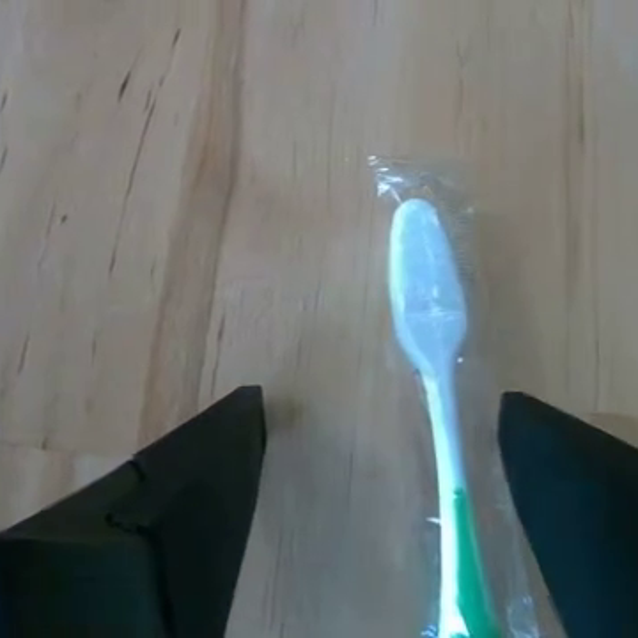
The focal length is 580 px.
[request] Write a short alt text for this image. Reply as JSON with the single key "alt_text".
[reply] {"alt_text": "A wrapped white and green toothbrush-like item on a wooden surface between two dark gripper fingers"}
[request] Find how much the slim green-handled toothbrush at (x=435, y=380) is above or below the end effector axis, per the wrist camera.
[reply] Up 8 mm
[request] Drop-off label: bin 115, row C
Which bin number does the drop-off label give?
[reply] Bin 115
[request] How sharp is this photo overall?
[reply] The photo is somewhat soft and lacks fine detail.
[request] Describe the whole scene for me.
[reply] A white and green toothbrush-like item in a clear plastic wrapper lies on a light wooden surface with visible grain. Two dark gripper fingers reach in from the lower left and lower right, on either side of it.
